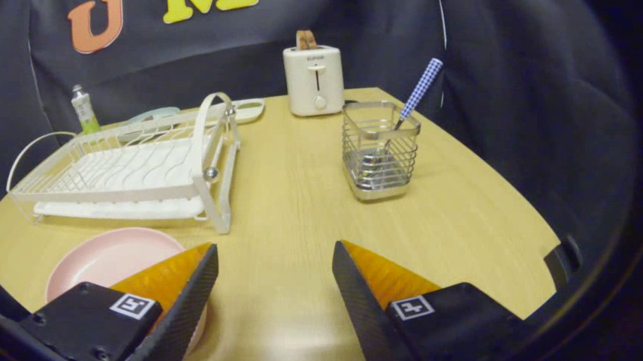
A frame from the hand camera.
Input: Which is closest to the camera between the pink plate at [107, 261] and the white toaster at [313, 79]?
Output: the pink plate
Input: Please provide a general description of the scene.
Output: A gripper with two orange-lined fingers faces a table on which kitchen items are arranged. A white dish rack stands on the left with a pink plate in front of it, while a white toaster and a wire basket holding a utensil with a blue patterned handle are farther to the right. Dark fabric hangs behind the table, with colorful letters visible at the top.
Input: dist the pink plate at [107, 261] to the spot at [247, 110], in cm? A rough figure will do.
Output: 50cm
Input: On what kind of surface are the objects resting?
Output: A light wood-grain table
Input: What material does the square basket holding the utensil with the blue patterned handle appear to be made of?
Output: Metal wire
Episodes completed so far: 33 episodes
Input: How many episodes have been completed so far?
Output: 33 episodes
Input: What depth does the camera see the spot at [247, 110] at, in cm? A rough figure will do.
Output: 55cm
